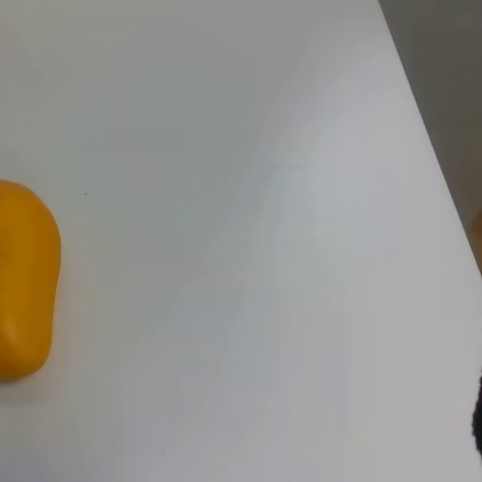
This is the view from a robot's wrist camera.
Q1. Does the end effector need a leftward or rightward shift to align with the mango @ (1, 247)? Answer in a sentence.
A1. The mango @ (1, 247) is positioned to the gripper's left.

Q2. How much does the wrist need to advance for the fingertips to be even with the mango @ (1, 247)? Answer in a sentence.
A2. The approach depth from the fingertips to the mango @ (1, 247) is about 24.0 cm.

